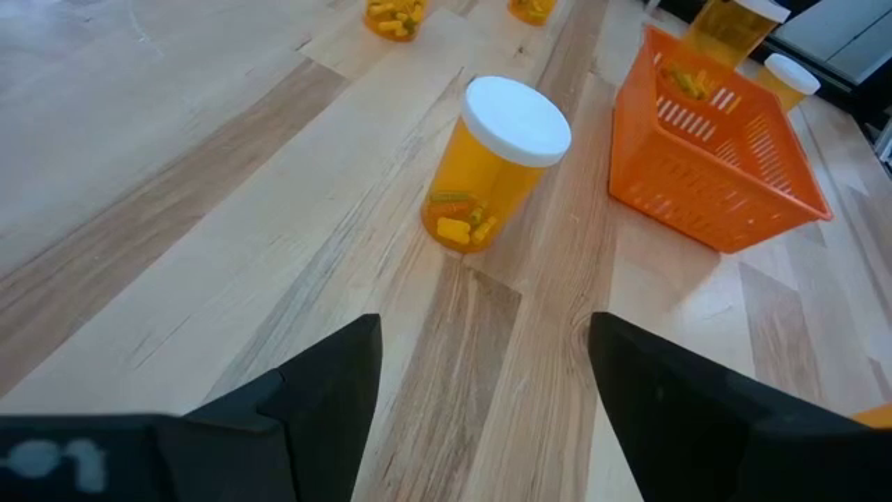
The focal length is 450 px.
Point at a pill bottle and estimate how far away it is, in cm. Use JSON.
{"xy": [509, 141], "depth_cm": 16.0}
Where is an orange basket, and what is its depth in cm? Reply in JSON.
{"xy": [711, 172], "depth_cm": 23.7}
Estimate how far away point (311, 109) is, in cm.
23.5
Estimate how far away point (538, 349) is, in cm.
19.5
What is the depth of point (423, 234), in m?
0.211
